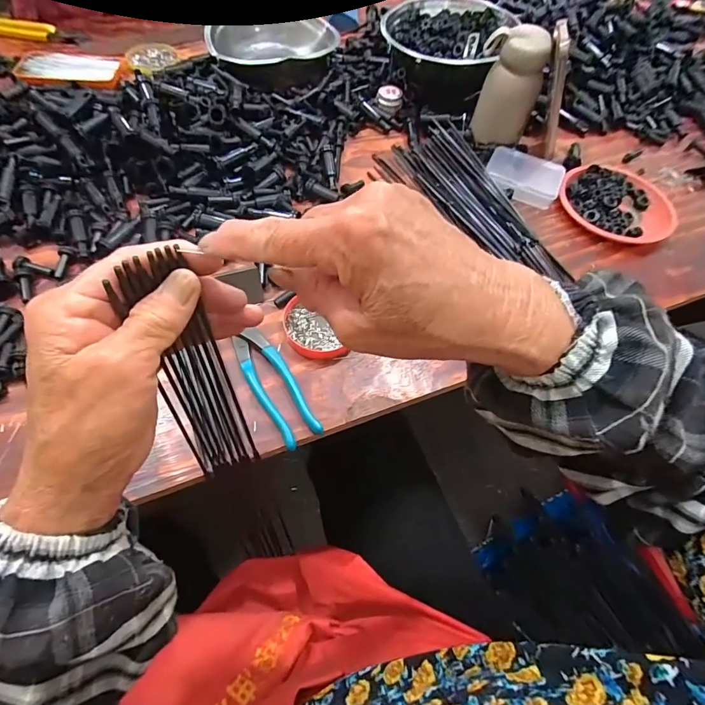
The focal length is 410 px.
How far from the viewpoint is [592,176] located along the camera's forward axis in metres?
0.59

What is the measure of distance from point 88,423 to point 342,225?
0.14 meters

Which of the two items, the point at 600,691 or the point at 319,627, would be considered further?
the point at 319,627

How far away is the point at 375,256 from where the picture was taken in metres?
0.16

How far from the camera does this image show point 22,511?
0.18 metres

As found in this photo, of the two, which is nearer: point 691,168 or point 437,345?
point 437,345

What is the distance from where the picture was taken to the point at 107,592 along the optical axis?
0.19m

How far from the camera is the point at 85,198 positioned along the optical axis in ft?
1.69

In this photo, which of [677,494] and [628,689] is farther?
[677,494]

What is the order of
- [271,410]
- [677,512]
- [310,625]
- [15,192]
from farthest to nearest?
[15,192], [310,625], [271,410], [677,512]

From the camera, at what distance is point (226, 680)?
1.305 feet

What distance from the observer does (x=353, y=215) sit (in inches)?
6.32

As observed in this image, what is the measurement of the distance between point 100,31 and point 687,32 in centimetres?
119.7

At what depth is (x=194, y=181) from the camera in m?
0.53

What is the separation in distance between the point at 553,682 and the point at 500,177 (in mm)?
555

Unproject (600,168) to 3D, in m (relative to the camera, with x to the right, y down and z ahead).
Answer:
(0.363, -0.269, 0.602)

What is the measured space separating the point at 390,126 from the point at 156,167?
0.36m

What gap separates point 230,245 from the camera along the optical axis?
0.634 ft

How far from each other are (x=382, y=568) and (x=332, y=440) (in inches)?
6.98

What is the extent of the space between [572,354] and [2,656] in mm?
267

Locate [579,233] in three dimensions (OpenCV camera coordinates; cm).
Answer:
(31.1, -16.3, 56.3)

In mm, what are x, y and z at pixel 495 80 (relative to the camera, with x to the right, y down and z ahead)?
(200, -381, 575)

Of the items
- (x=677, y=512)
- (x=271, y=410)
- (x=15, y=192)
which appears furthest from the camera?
(x=15, y=192)
